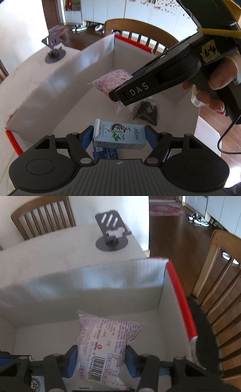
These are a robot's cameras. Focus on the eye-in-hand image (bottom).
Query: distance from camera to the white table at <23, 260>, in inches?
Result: 15.2 inches
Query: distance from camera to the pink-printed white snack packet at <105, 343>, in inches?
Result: 5.0 inches
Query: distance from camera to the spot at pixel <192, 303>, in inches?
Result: 24.6 inches
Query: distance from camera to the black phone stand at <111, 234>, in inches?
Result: 12.7 inches
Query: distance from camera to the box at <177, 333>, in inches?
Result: 6.2 inches
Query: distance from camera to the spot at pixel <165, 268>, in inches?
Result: 7.0 inches
